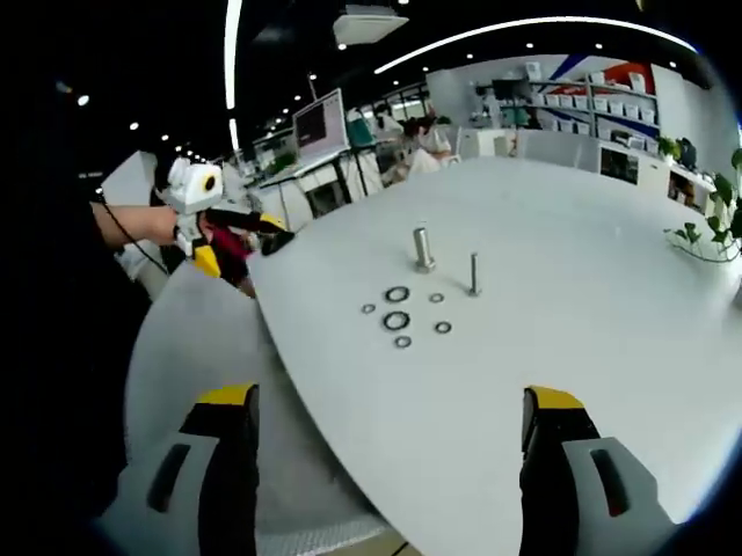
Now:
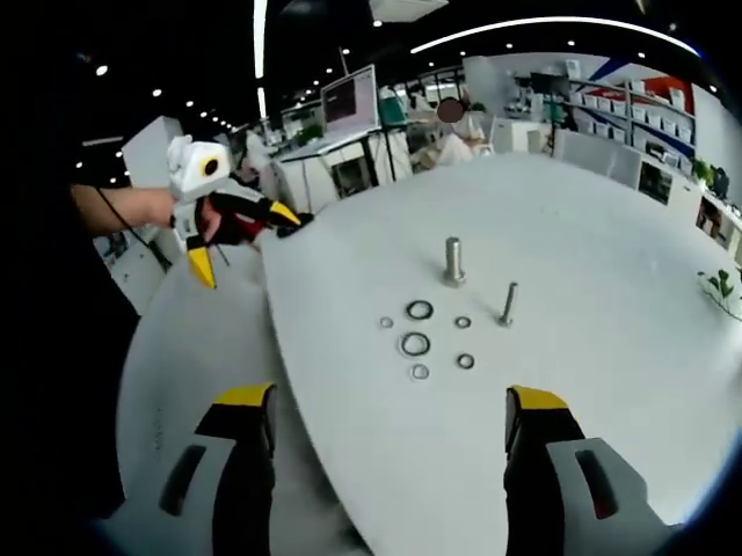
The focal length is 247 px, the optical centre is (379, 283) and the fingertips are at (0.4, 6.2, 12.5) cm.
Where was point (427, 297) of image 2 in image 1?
[403, 283]
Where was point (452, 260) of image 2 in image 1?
[421, 248]
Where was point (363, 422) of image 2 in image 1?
[356, 390]
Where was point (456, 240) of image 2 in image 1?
[422, 229]
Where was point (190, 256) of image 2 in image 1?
[196, 253]
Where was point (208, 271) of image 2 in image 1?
[214, 263]
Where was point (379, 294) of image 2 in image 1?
[359, 286]
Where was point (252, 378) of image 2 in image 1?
[247, 374]
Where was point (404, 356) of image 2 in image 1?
[387, 331]
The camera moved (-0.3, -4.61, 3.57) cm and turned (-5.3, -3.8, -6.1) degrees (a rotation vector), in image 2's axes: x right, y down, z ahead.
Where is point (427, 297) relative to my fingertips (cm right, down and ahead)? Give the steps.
In image 1: (403, 283)
Lens distortion: small
With the camera's turn undone = (403, 283) rotated by (5.3, 3.8, 6.1) degrees = (421, 263)
Disparity in y = 263 − 297 = -34 px
Pixels from centre = 263 − 283 = -20 px
Depth = (focal length × move down − pixels from centre × move ahead) ÷ disparity = (247 × (-4.61) − (-20) × 3.57) ÷ (-34) = (-1138.67 − (-71.4)) ÷ (-34) = -1067.27 ÷ (-34) = 31.4 cm
Right of the camera = (x − centre x) × depth ÷ focal length = (427 − 379) × 31.4 ÷ 247 = 6.1 cm
Down from the camera = (y − centre y) × depth ÷ focal length = (297 − 283) × 31.4 ÷ 247 = 1.8 cm
From the fingertips = (right, down, depth) − fingertips = (6.1, 1.8, 31.4) − (0.4, 6.2, 12.5) = (5.7, -4.4, 18.9) cm
Would closing now pinch that exact spot? no
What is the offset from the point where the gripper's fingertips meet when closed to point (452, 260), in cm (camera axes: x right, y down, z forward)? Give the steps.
In image 1: (421, 248)
Lens distortion: small
With the camera's turn undone = (421, 248) rotated by (5.3, 3.8, 6.1) degrees = (444, 229)
Disparity in y = 229 − 260 = -31 px
Pixels from centre = 229 − 283 = -54 px
Depth = (focal length × move down − pixels from centre × move ahead) ÷ disparity = (247 × (-4.61) − (-54) × 3.57) ÷ (-31) = (-1138.67 − (-192.78)) ÷ (-31) = -945.89 ÷ (-31) = 30.5 cm
Right of the camera ≈ 9.3 cm
Down from the camera ≈ -2.9 cm
From the fingertips = (right, down, depth) − fingertips = (9.3, -2.9, 30.5) − (0.4, 6.2, 12.5) = (8.9, -9.1, 18.0) cm
Would closing now pinch that exact spot? no
